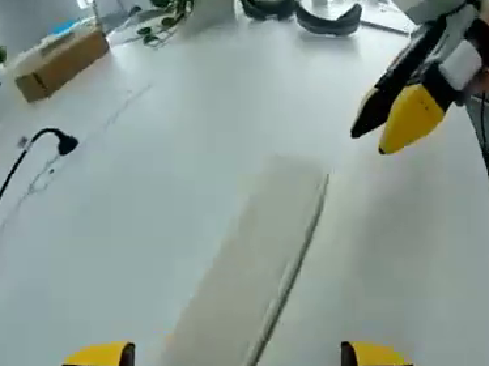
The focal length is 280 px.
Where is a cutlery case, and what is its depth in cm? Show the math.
Location: (242, 288)
Opposite edges: (205, 272), (278, 314)
Apparent span = sqrt((278 - 205)^2 + (314 - 272)^2) = 84 px
Real span ≈ 6.8 cm
Depth = focal length * real span / apparent span = 280 * 6.8 / 84 = 22.7 cm
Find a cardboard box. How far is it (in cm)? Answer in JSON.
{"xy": [62, 62], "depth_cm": 57.3}
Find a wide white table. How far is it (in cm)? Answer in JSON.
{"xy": [166, 150], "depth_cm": 32.8}
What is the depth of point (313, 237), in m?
0.24
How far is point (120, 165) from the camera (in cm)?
32.3
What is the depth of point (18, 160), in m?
0.29
